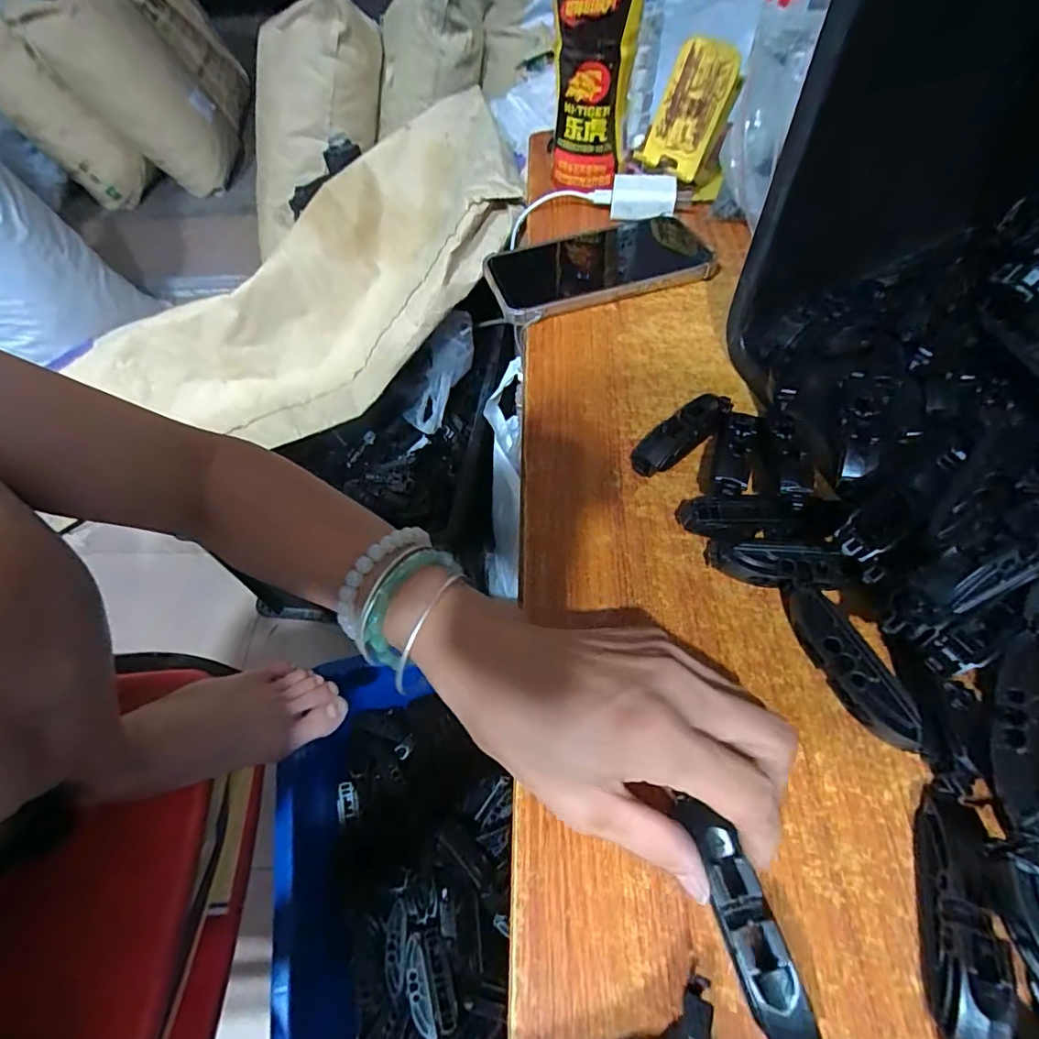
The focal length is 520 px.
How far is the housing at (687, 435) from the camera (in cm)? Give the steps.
Opposite edges: (633, 470), (729, 398)
True span ≈ 7.0 cm
Span in pixels = √((729 − 633)² + (470 − 398)²) = 120 px
Depth = focal length × true span ÷ span in pixels = 520 × 7.0 ÷ 120 = 30.3 cm
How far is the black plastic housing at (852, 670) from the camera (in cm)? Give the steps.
Opposite edges: (786, 587), (919, 753)
True span ≈ 9.2 cm
Span in pixels = √((919 − 786)² + (753 − 587)²) = 213 px
Depth = focal length × true span ÷ span in pixels = 520 × 9.2 ÷ 213 = 22.5 cm
